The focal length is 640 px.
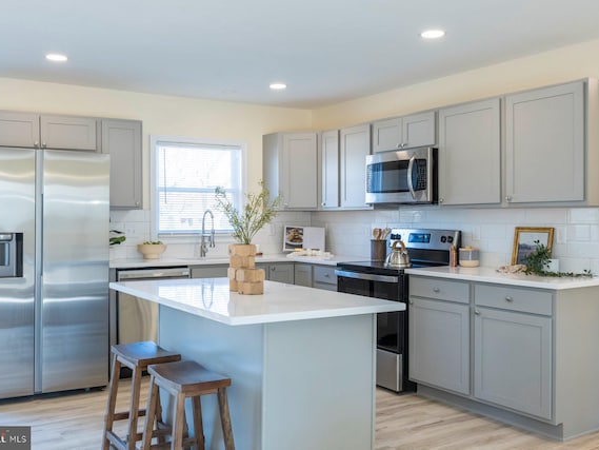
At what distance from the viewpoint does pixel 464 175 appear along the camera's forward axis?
180 inches

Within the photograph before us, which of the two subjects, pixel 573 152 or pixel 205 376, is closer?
pixel 205 376

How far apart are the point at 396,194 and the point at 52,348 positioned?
9.33 feet

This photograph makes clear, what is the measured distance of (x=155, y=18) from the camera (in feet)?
11.8

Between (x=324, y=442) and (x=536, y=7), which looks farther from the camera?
(x=536, y=7)

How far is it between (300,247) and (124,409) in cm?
262

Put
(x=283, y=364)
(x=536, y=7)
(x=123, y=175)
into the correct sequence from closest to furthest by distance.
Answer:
1. (x=283, y=364)
2. (x=536, y=7)
3. (x=123, y=175)

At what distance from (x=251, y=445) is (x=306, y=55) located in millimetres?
2705

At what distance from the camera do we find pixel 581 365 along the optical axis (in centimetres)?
384

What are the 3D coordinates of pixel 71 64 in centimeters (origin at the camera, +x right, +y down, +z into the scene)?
(-168, -117, 465)

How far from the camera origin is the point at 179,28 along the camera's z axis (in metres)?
3.80

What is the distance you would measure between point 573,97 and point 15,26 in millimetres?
3364

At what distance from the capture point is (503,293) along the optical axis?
13.0ft

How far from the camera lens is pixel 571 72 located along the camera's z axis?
420 centimetres

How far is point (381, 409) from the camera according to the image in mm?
4372

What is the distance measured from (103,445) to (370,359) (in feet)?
4.98

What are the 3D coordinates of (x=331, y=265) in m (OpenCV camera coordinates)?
(0.27, 0.34, 5.46)

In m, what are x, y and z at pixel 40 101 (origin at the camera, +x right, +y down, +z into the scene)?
(-2.13, -1.01, 5.21)

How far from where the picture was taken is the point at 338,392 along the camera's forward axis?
2.92 metres

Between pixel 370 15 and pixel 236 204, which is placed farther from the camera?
pixel 236 204

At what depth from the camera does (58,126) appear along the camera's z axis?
508 cm

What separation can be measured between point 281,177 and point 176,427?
3670 millimetres

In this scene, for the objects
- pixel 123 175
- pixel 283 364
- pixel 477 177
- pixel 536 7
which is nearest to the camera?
pixel 283 364
